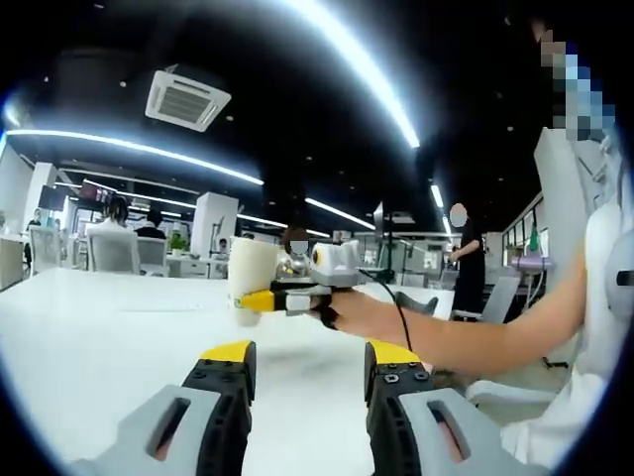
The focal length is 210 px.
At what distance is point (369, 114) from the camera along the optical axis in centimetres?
209.4

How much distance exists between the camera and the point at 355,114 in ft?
6.975

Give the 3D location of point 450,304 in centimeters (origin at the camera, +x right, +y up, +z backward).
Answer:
(67.3, -28.2, -86.9)

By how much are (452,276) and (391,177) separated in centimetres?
290.3

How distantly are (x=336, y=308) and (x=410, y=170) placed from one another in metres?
3.621

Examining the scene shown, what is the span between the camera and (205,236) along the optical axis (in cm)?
453.2

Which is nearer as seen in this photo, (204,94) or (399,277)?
(204,94)

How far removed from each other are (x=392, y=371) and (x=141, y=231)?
2336mm

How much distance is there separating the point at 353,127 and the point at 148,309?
9.194ft

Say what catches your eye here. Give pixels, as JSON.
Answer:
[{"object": "white table", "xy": [89, 327]}]

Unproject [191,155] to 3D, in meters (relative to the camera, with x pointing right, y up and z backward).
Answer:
(-2.210, 1.661, -2.989)

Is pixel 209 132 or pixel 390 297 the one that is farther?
pixel 209 132

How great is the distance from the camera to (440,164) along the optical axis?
111.21 inches

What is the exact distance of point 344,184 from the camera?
416.4 cm

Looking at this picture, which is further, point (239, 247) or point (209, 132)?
point (209, 132)

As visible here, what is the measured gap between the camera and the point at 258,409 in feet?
0.616

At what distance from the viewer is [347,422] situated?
0.176 meters

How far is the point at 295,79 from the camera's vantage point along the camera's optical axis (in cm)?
162.1
